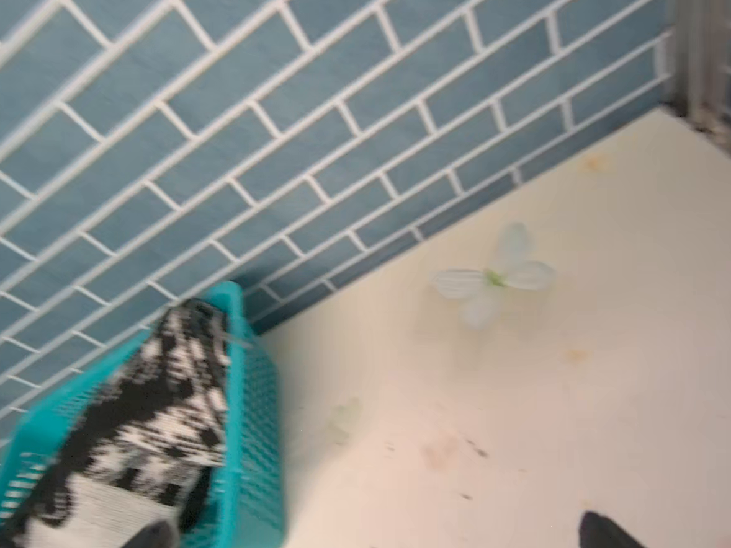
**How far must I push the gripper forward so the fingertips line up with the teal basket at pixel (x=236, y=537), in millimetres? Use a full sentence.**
Along the gripper's pointing direction, the teal basket at pixel (x=236, y=537) lies ahead of the fingertips by 139 mm.

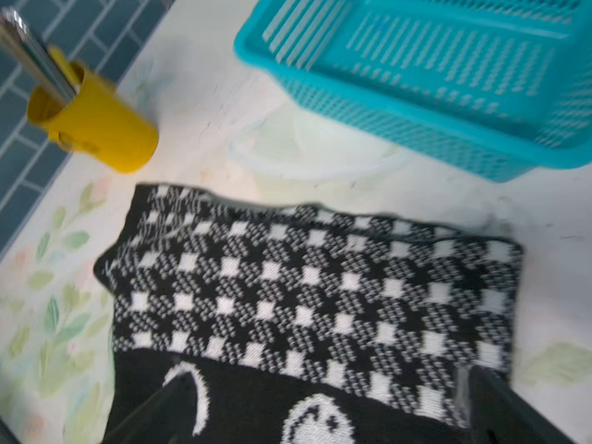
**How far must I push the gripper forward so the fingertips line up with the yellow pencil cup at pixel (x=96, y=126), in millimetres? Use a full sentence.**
Along the gripper's pointing direction, the yellow pencil cup at pixel (x=96, y=126) lies ahead of the fingertips by 311 mm.

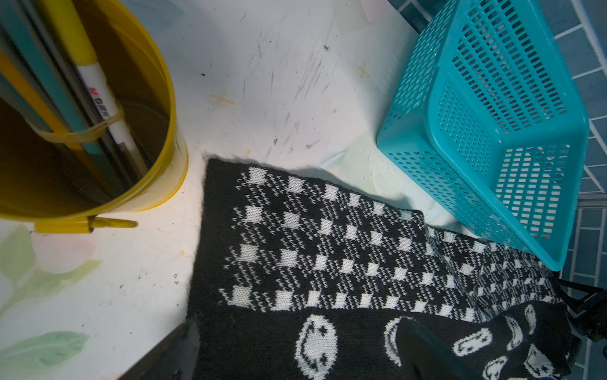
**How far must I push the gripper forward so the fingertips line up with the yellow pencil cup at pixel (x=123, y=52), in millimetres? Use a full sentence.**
Along the gripper's pointing direction, the yellow pencil cup at pixel (x=123, y=52) lies ahead of the fingertips by 83 mm.

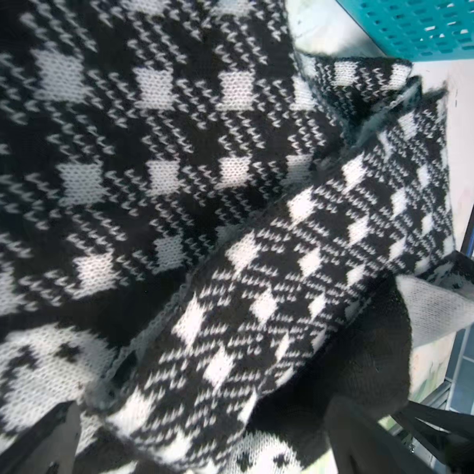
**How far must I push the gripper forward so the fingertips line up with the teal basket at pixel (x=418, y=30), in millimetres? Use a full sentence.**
Along the gripper's pointing direction, the teal basket at pixel (x=418, y=30) lies ahead of the fingertips by 174 mm.

